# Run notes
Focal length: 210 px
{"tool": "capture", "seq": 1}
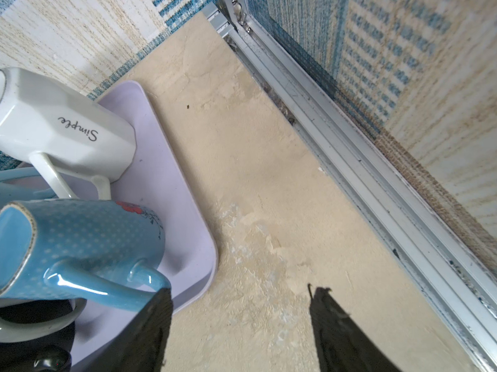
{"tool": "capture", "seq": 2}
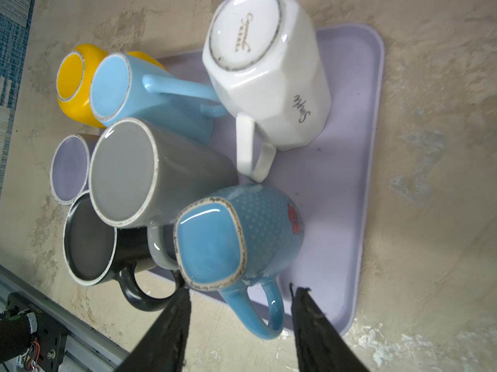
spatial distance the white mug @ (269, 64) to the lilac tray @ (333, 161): 115 mm
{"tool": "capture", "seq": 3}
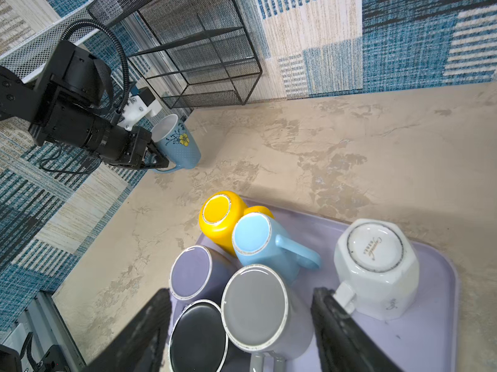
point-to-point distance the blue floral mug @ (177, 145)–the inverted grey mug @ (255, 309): 333 mm
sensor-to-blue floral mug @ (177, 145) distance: 433 mm
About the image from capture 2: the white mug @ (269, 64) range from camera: 115 mm
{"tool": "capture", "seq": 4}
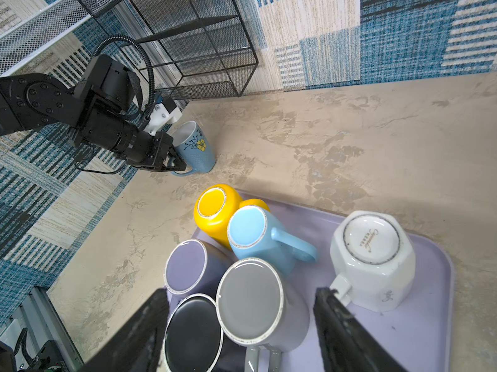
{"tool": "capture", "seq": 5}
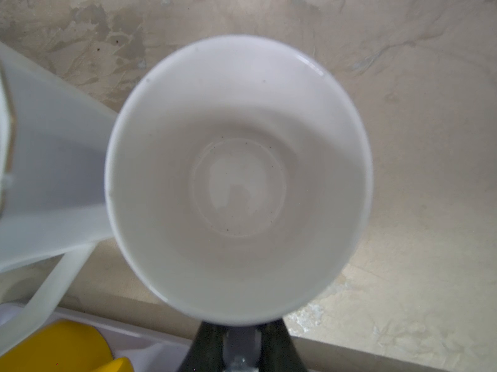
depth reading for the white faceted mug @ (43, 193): 65 mm
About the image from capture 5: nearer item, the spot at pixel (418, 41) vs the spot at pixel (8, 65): the spot at pixel (8, 65)
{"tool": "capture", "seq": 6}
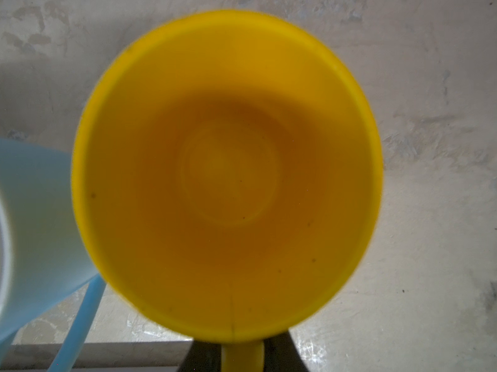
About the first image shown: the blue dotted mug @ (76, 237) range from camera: 137 mm
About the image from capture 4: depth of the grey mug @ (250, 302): 212 mm
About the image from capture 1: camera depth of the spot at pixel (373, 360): 60 mm
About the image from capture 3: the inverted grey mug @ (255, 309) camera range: 215 mm
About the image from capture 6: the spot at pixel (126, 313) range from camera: 169 mm
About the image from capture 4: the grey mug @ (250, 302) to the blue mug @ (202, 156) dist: 343 mm
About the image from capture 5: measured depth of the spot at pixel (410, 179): 147 mm
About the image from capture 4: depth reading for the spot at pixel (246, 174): 472 mm
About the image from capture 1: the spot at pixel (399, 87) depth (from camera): 159 mm
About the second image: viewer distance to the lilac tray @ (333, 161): 198 mm
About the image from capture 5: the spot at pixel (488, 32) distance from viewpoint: 147 mm
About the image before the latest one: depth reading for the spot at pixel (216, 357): 59 mm
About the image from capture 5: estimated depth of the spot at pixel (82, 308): 168 mm
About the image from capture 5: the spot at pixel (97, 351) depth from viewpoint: 152 mm
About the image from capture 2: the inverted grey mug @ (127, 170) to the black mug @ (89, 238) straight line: 86 mm
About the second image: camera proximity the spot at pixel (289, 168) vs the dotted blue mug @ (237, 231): the dotted blue mug @ (237, 231)
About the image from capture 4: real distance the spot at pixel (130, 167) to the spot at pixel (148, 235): 345 mm
